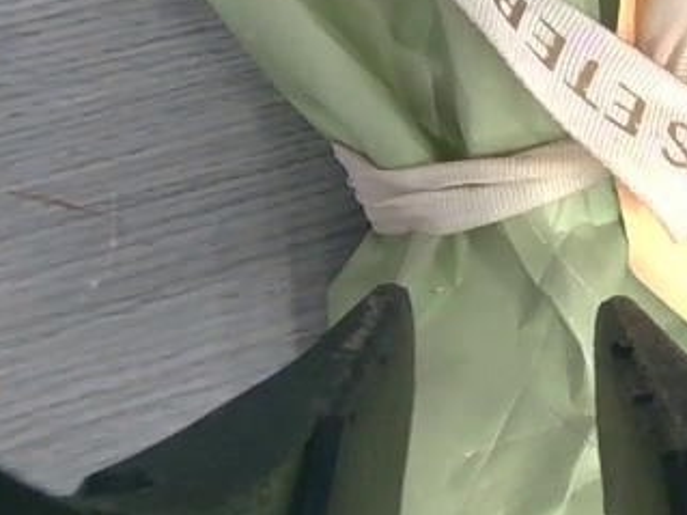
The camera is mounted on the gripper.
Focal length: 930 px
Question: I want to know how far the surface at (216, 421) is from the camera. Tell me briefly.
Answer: The surface at (216, 421) sits about 0.097 metres away.

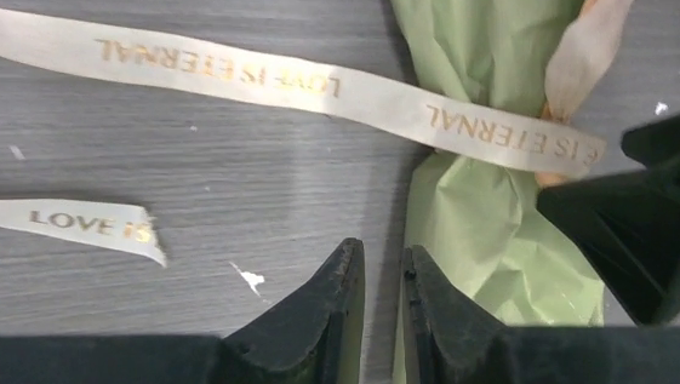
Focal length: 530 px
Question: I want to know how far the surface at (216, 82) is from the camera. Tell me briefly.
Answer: The surface at (216, 82) sits about 0.259 metres away.

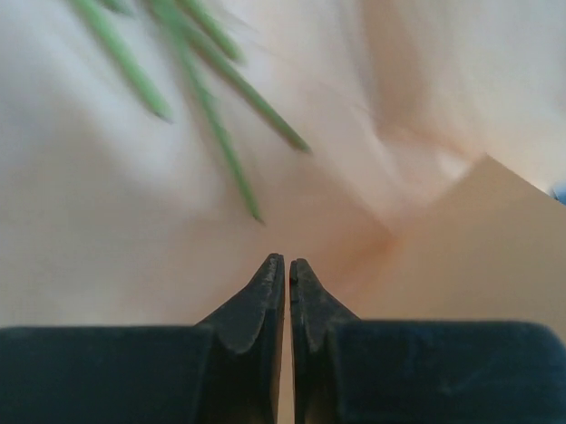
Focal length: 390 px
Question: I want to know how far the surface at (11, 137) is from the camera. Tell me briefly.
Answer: The surface at (11, 137) sits about 0.124 metres away.

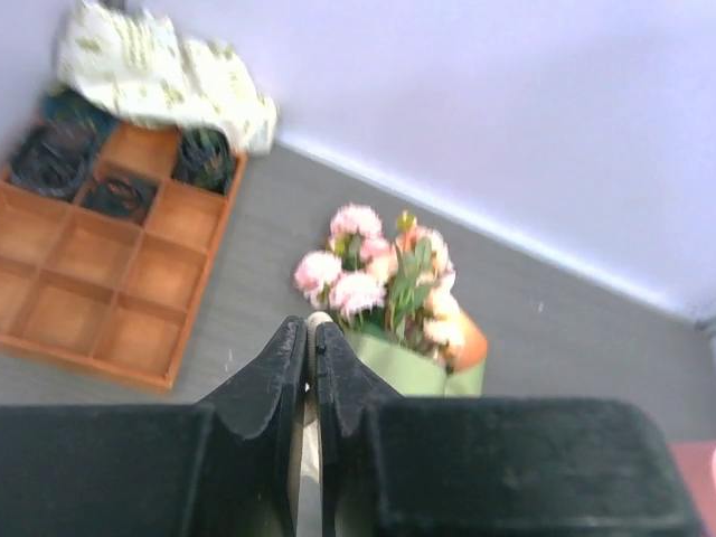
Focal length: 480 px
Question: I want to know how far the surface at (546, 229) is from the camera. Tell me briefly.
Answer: The surface at (546, 229) sits about 0.874 metres away.

